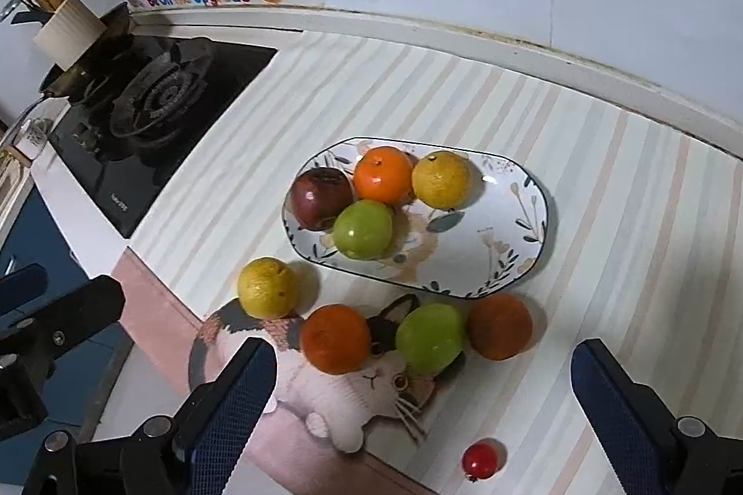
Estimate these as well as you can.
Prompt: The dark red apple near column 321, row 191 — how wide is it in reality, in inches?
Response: About 2.5 inches across.

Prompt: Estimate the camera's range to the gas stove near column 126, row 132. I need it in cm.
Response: The gas stove near column 126, row 132 sits about 55.1 centimetres away.

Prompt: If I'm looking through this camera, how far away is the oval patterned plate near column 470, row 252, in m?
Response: Close to 0.387 metres.

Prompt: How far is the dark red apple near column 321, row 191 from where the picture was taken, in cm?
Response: Looks like 37.6 centimetres.

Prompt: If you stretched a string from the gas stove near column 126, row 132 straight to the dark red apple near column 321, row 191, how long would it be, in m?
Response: Looks like 0.478 metres.

